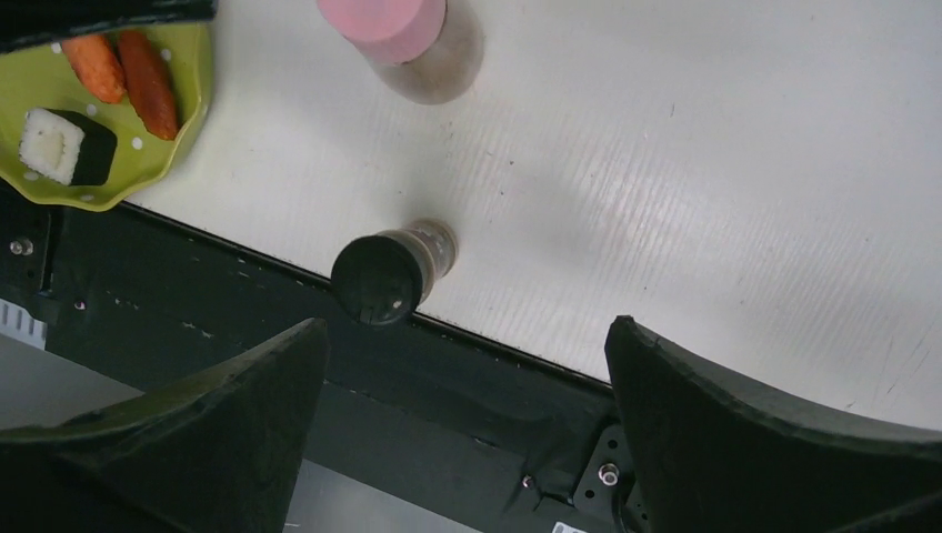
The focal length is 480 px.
**Question:** Sideways adjustment for the green plate near <40, 83>? I need it in millimetres. Roughly is fine.
**Answer:** left: 286 mm

**Question:** What left-right shift would put the TCP in line with the seasoning jar near <390, 265>? I need it in millimetres. Roughly is fine.
**Answer:** left: 33 mm

**Question:** What lateral offset do the fingertips have to make up to be aligned with the sushi roll near <67, 143>? I need it in millimetres. Roughly is fine.
**Answer:** left: 250 mm

**Question:** Where along the depth axis is the seasoning jar near <390, 265>, counting from the camera? I need it in millimetres. Roughly is fine.
**Answer:** about 204 mm

